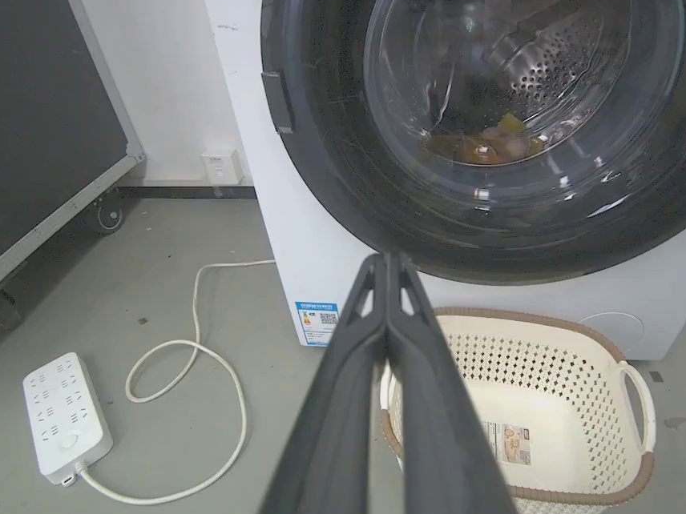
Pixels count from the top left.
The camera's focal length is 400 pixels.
**Question:** Width of the power strip @ 72,439 please. Report lengths in centimetres. Leave out the unit.
**Answer:** 10.9

**Question:** what is distance of the power strip @ 72,439 to the camera
Report lengths in centimetres. Leave out the unit.
**Answer:** 59.1

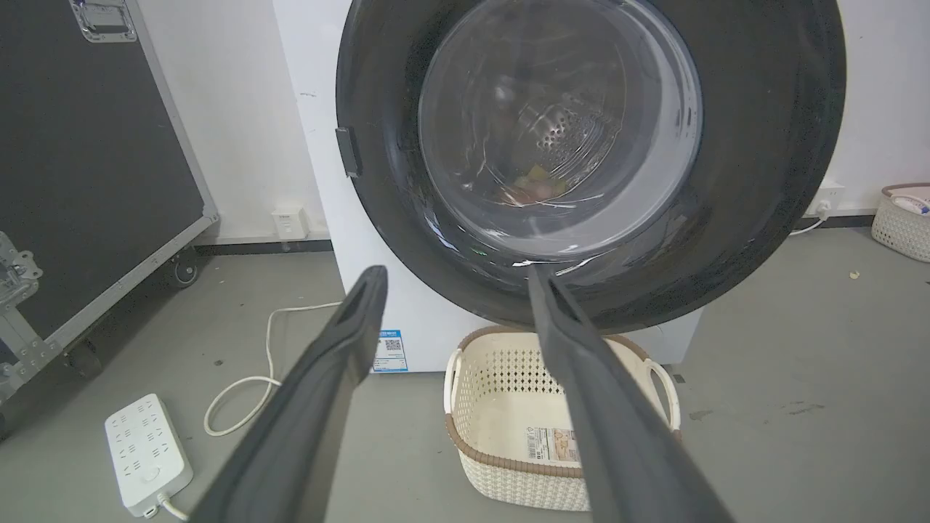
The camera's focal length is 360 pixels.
**Question:** what is distance of the power strip to the camera
Report lengths in centimetres. Leave out the unit.
**Answer:** 56.3

